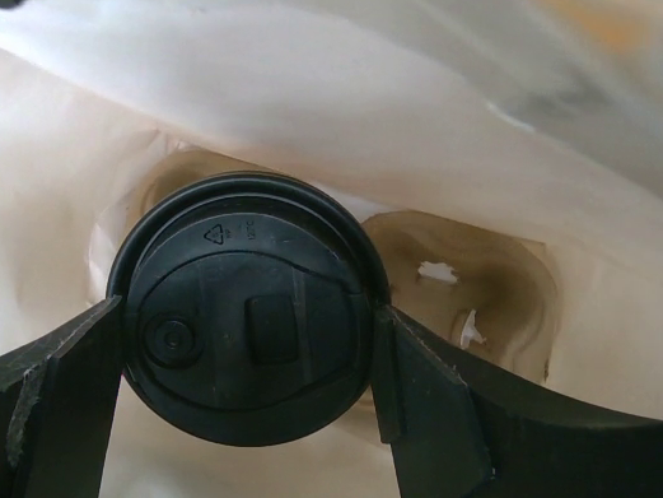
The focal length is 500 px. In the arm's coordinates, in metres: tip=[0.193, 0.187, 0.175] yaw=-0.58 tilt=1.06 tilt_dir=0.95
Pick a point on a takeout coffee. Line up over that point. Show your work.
Takeout coffee: pixel (246, 329)
Where the gripper would land: (250, 318)
Offset right in the picture ≈ -0.001 m
Offset up in the picture ≈ -0.003 m
Picture right, in the arm's axes = (cos(yaw), sin(yaw)) = (cos(-0.58), sin(-0.58)) = (0.836, -0.548)
Picture up, in the arm's axes = (-sin(yaw), cos(yaw)) = (0.548, 0.836)
Move = offset right × picture right + offset up × picture up = -0.001 × (0.836, -0.548) + (-0.003) × (0.548, 0.836) = (-0.002, -0.002) m
Goal = tip + move = (0.193, 0.187) + (-0.002, -0.002) = (0.191, 0.185) m
Length of the move = √((-0.002)² + (-0.002)²) = 0.003 m
Lined up before the move (within 0.02 m)? 0.003 < 0.02, so yes
